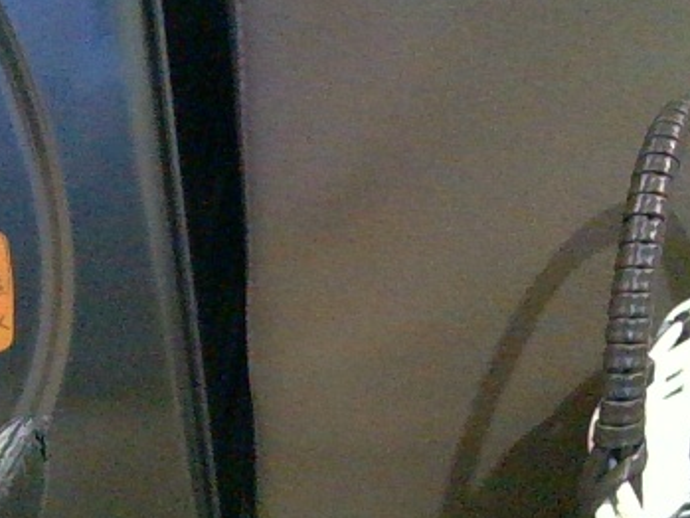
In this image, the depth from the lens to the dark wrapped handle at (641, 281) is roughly 20.9 centimetres.
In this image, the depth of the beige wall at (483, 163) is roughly 31.2 centimetres.
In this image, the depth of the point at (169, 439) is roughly 35.3 centimetres.
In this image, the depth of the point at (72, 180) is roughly 28.8 centimetres.
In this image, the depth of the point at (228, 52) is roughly 31.1 centimetres.
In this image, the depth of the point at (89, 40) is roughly 26.1 centimetres.
